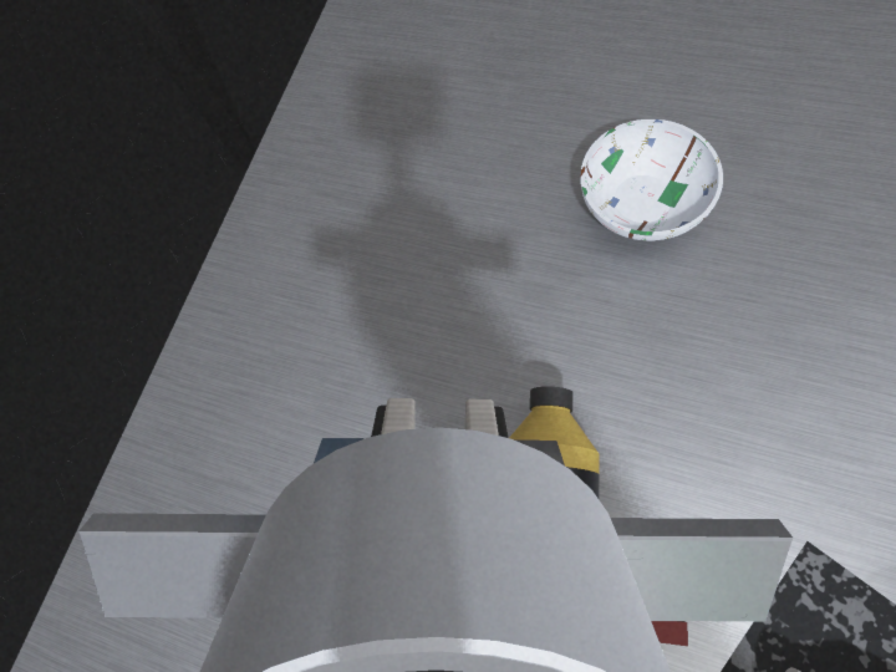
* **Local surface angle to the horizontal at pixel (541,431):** 38 deg
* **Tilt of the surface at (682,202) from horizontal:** 31 deg
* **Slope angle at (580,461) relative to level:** 36 deg
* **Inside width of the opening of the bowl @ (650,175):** 10.1 centimeters
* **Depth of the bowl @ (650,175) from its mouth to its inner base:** 3.3 centimeters
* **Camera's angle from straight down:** 21 deg
